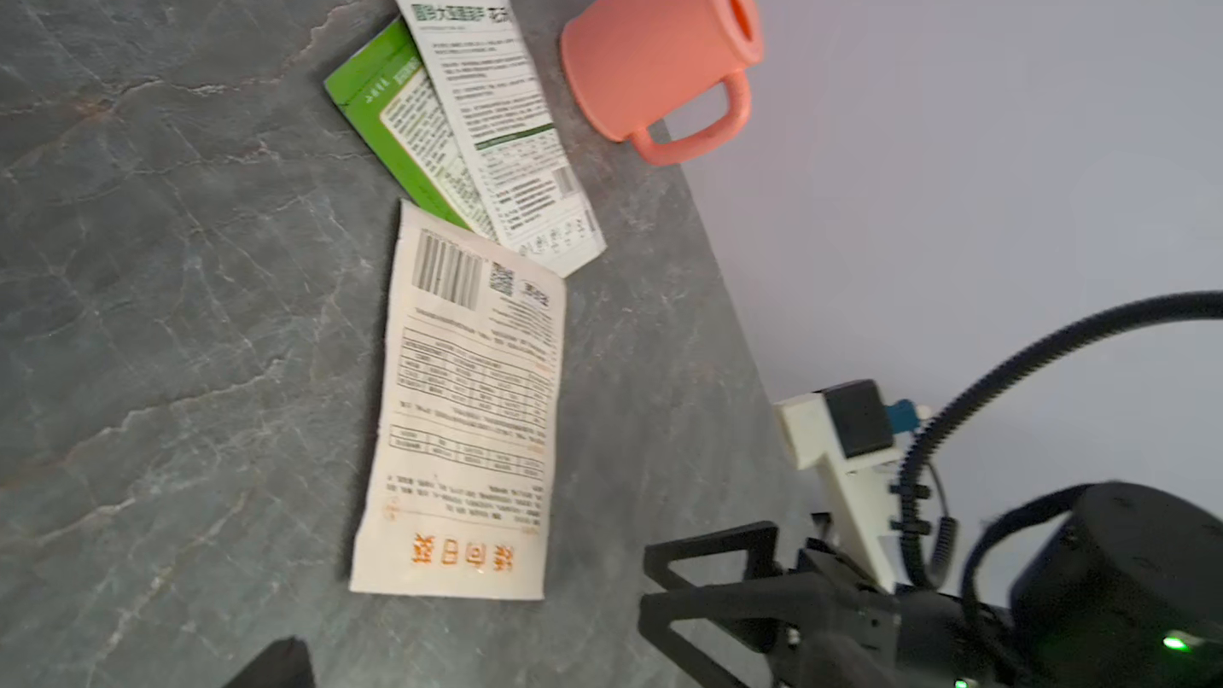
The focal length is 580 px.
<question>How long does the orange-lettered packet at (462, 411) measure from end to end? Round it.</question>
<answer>17 centimeters</answer>
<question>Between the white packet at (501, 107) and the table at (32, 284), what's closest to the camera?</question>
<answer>the table</answer>
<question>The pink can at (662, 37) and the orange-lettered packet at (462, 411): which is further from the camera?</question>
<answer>the pink can</answer>
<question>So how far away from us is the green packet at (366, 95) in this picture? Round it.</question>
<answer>28 centimeters</answer>
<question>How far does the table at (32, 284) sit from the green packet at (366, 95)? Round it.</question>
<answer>16 centimeters</answer>
